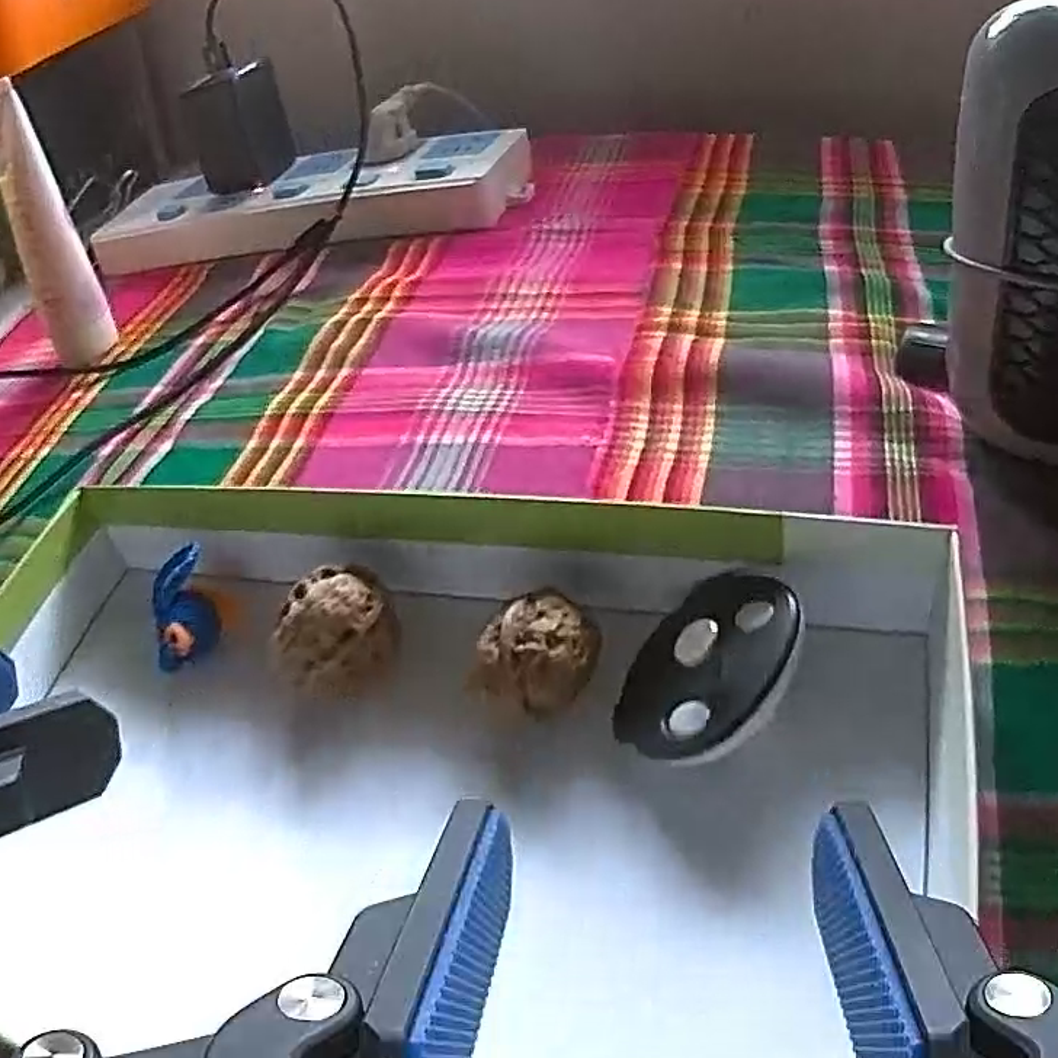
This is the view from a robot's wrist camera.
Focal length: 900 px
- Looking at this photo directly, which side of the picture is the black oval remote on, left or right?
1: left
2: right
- 2
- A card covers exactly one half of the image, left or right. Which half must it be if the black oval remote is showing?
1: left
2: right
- 1
